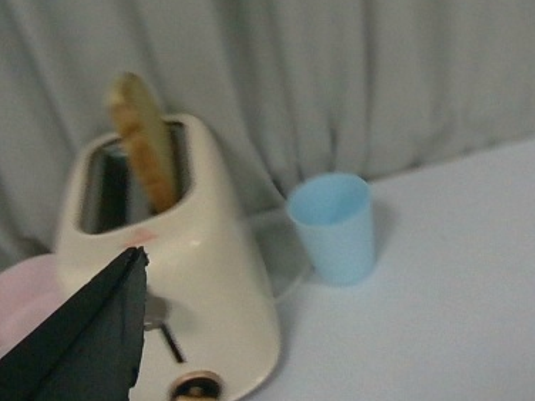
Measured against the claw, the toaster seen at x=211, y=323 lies left.
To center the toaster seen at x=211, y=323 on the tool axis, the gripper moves 7.7 cm left and 25.5 cm down.
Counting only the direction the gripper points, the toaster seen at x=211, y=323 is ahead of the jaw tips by 20.0 cm.
